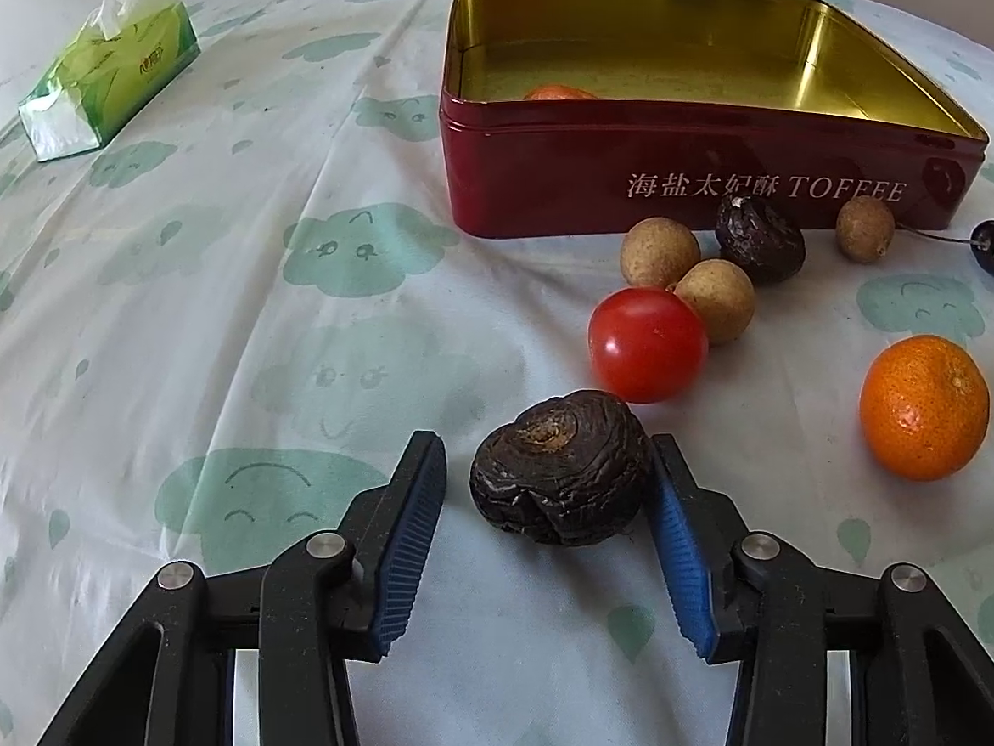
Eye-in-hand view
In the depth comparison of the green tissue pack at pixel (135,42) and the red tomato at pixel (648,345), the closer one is the red tomato.
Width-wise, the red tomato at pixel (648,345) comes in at 2.9cm.
